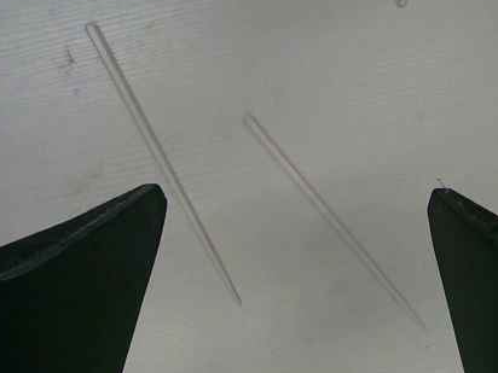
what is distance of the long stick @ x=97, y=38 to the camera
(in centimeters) 32.3
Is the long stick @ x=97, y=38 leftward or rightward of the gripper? left
